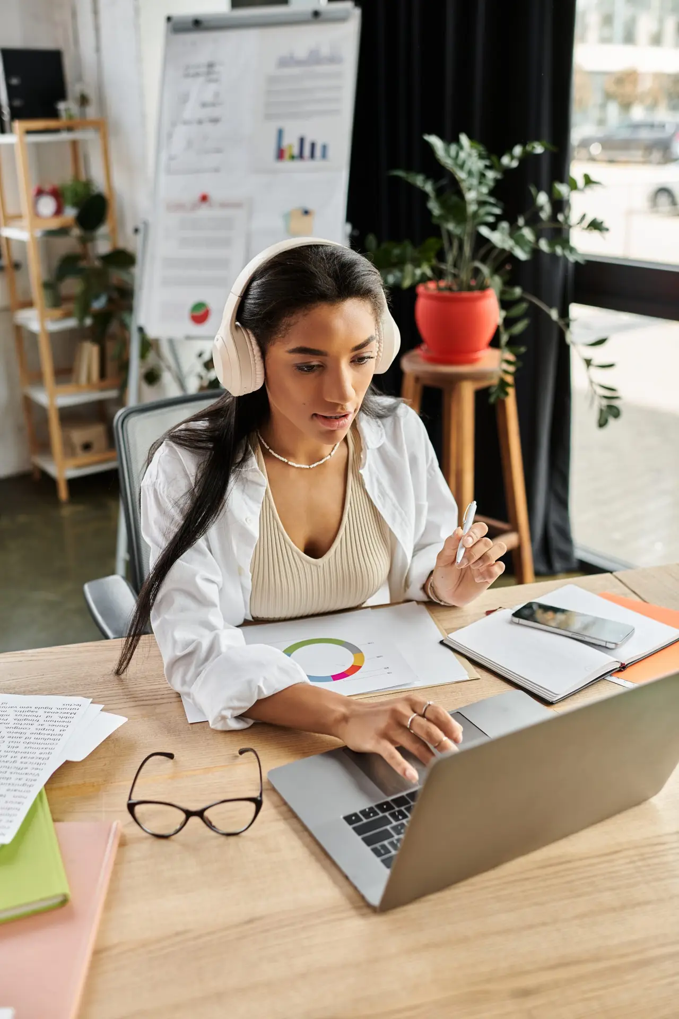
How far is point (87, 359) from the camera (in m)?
4.09
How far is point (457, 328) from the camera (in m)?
2.51
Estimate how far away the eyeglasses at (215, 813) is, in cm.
98.4
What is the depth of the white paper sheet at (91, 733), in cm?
111.7
